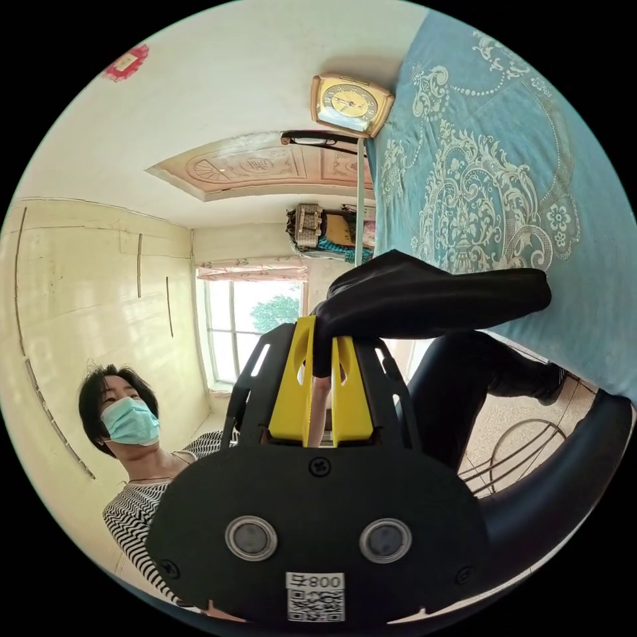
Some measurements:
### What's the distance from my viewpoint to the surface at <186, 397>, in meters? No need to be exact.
3.48 m

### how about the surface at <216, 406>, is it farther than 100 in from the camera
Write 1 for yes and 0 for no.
1

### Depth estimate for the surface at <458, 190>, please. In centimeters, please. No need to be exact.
32 cm

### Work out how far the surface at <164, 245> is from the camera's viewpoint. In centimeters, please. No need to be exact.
268 cm

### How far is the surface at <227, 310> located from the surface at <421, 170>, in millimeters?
4392 mm

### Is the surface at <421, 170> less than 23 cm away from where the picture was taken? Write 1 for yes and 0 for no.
0

